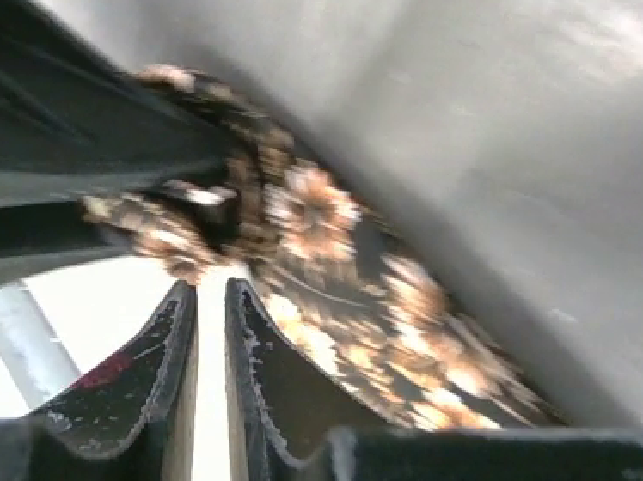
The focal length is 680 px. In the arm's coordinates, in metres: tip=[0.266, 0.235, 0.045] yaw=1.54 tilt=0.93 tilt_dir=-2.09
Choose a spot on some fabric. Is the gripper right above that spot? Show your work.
Fabric: pixel (344, 289)
Spot straight below the gripper: (300, 249)
Offset right in the image: about 0.014 m
Offset up in the image: about -0.006 m
Image right, in the arm's axes = (cos(yaw), sin(yaw)) = (cos(1.54), sin(1.54)) = (0.031, 1.000)
Image up, in the arm's axes = (-sin(yaw), cos(yaw)) = (-1.000, 0.031)
Move = offset right * image right + offset up * image up = 0.014 * (0.031, 1.000) + (-0.006) * (-1.000, 0.031) = (0.006, 0.014) m
Goal = tip + move = (0.266, 0.235) + (0.006, 0.014) = (0.272, 0.249) m
Distance to move = sqrt(0.006^2 + 0.014^2) = 0.015 m
Lined up (within 0.02 m)? 0.015 < 0.02, so yes
